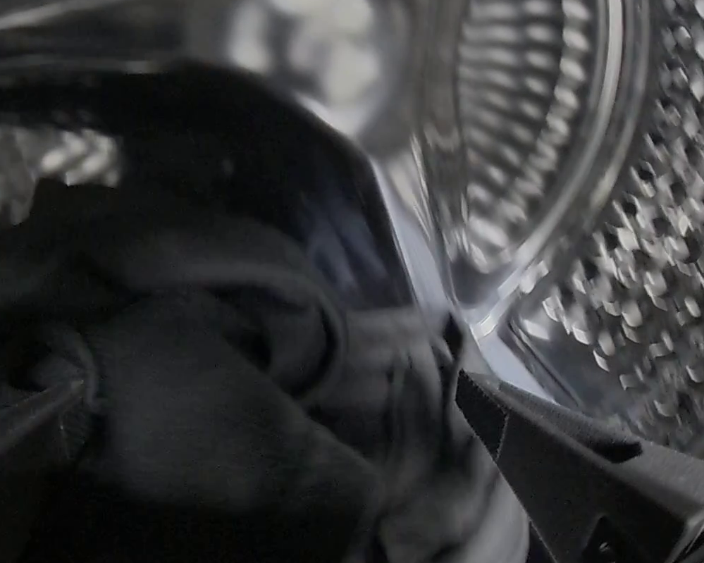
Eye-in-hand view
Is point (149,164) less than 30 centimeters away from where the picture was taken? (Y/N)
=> Y
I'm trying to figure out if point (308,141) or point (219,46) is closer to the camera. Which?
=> point (219,46)
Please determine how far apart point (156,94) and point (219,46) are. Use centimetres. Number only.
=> 4
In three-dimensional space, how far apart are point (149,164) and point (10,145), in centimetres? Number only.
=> 9
